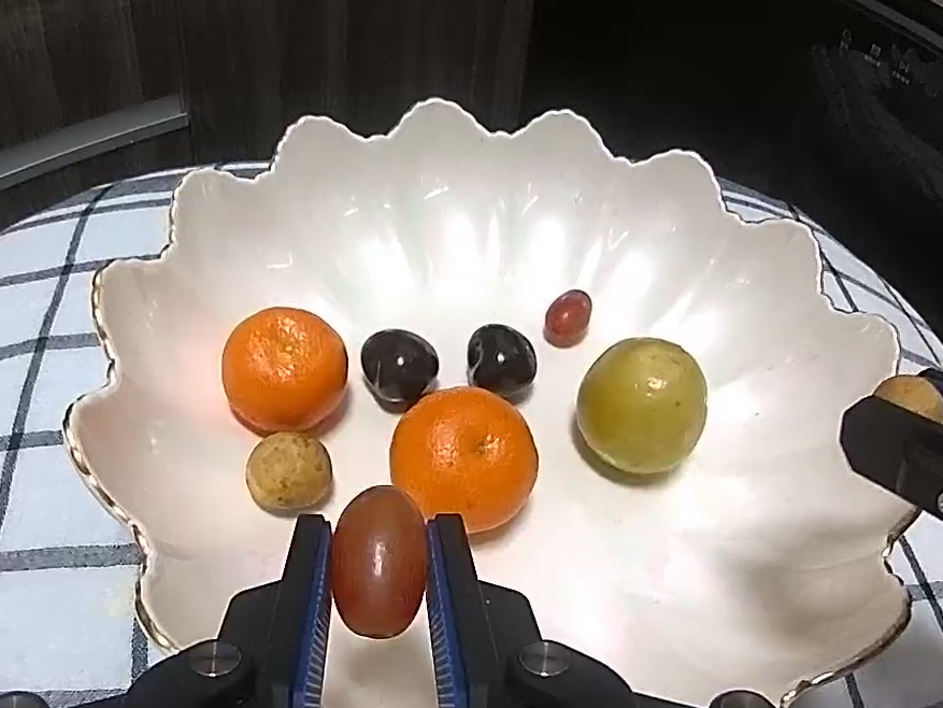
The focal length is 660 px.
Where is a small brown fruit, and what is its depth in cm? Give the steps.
Pixel: (288, 468)
Opposite edges: (245, 473), (332, 473)
Apparent size = 332 - 245 = 87 px
Physical size ≈ 2.8 cm
Distance from the camera = focal length * physical size / apparent size = 660 * 2.8 / 87 = 21.2 cm
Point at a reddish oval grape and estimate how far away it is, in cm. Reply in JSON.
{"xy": [377, 575], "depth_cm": 11.1}
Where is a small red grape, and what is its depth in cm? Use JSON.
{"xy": [568, 316], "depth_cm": 27.0}
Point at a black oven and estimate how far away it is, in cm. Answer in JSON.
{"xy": [814, 65], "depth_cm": 42.4}
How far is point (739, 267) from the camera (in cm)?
25.8
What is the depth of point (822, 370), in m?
0.220
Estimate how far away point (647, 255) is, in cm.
28.4
